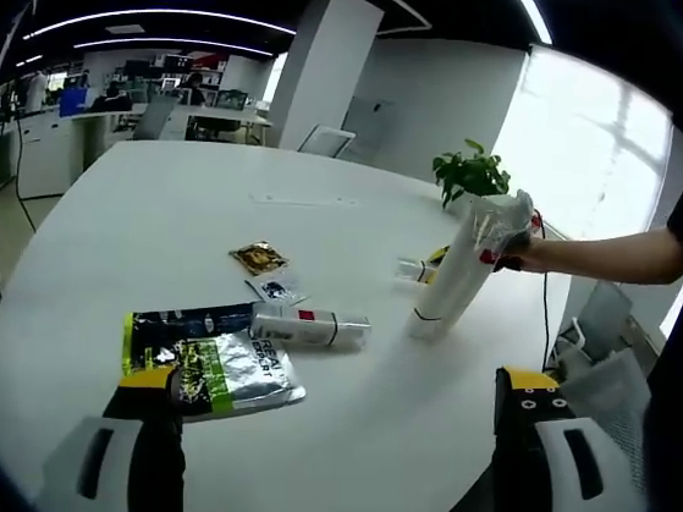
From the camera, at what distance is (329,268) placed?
15.35 inches

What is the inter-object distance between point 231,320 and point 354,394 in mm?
142

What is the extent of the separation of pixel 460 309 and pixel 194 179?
0.602 metres

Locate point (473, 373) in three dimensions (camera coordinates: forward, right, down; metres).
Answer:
(0.282, 0.174, 0.154)

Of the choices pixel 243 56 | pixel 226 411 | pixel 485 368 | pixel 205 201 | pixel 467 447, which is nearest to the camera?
pixel 226 411

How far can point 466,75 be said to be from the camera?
2.134 metres

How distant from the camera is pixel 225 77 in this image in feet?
15.590

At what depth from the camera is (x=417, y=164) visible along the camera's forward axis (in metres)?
2.819

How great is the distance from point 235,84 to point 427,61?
484.2cm

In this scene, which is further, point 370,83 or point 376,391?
point 370,83

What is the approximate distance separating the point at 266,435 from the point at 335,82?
315.8 cm

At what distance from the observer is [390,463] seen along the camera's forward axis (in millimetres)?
163

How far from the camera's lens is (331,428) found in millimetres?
182

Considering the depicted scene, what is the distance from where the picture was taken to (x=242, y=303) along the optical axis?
0.266 metres

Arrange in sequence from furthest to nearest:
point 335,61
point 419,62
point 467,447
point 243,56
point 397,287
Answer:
point 243,56 > point 419,62 > point 335,61 > point 397,287 > point 467,447

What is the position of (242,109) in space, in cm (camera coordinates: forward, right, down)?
(319.6, -147.2, -218.2)

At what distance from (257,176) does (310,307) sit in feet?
1.598

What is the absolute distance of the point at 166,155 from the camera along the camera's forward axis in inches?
24.18

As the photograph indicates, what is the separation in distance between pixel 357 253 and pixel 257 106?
5487mm

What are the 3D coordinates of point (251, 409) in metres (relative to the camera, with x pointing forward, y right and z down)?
(0.174, -0.073, 0.125)

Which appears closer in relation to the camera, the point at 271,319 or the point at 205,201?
the point at 271,319

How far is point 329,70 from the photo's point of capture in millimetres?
2347

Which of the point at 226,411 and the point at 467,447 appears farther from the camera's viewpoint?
the point at 467,447
